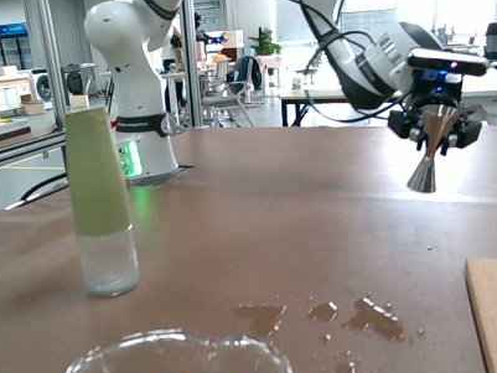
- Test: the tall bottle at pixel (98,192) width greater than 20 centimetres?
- no
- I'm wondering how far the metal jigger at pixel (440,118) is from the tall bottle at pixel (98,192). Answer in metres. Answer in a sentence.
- The segment joining the tall bottle at pixel (98,192) and the metal jigger at pixel (440,118) has a length of 0.519 metres.
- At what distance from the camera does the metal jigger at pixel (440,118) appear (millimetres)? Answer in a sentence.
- Measured from the camera, the metal jigger at pixel (440,118) is 732 millimetres away.
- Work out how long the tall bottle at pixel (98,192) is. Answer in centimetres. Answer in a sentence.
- The real-world length of the tall bottle at pixel (98,192) comes to approximately 23.5 centimetres.
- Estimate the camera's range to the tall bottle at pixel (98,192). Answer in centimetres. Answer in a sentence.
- The tall bottle at pixel (98,192) sits 57.7 centimetres from the camera.
